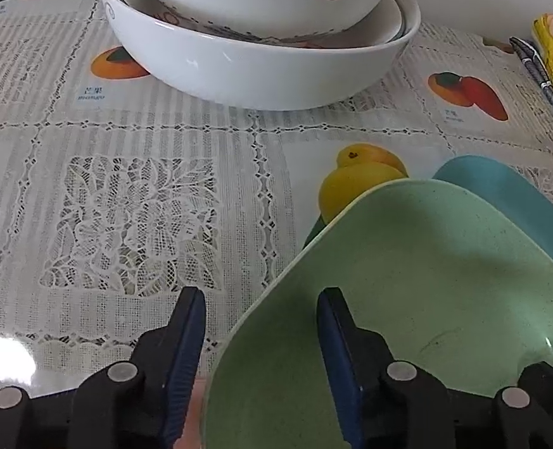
In this picture, how far from the camera is pixel (222, 291)? Answer: 16.4 centimeters
What depth would a depth sensor at the camera report for pixel (109, 231)? Answer: 16.7 centimeters
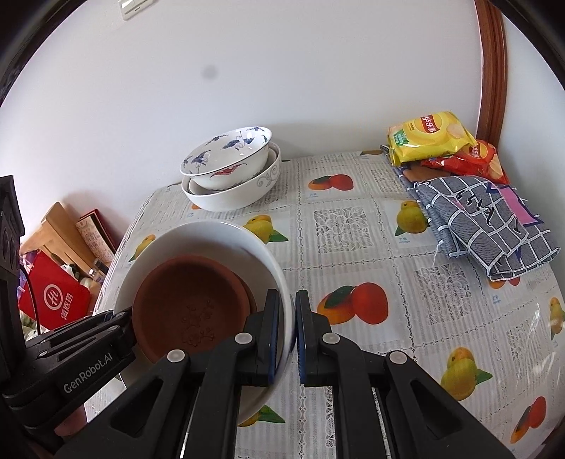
In this picture, how far from the camera is pixel (229, 367)? Answer: 6.2 centimeters
What depth would a depth sensor at the camera report for pixel (278, 153)? Answer: 37.3 centimeters
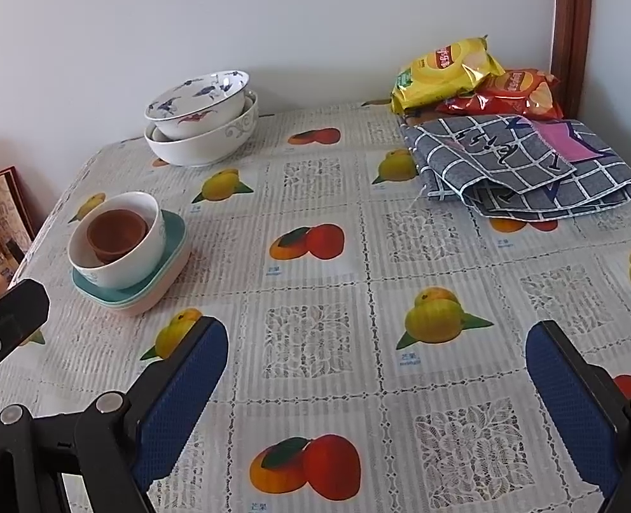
In this picture, how far from the camera is pixel (204, 270)? Answer: 43.5 centimeters
What depth would a depth sensor at the camera report for pixel (355, 403)? Answer: 29.8 centimeters
